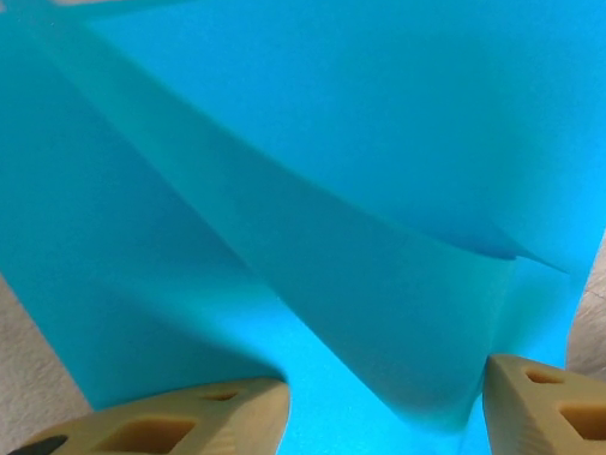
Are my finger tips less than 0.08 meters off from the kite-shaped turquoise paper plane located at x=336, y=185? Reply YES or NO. YES.
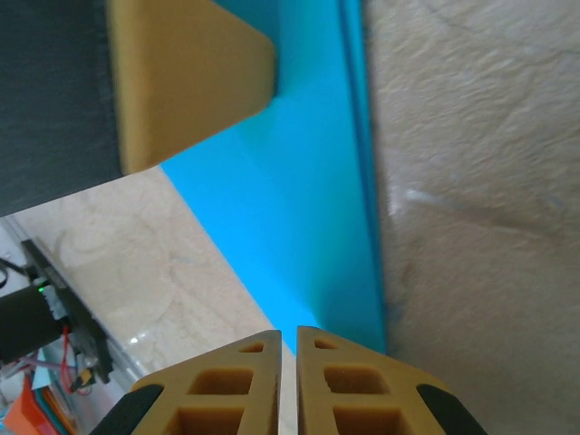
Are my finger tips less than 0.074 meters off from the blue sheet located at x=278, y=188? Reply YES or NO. YES.
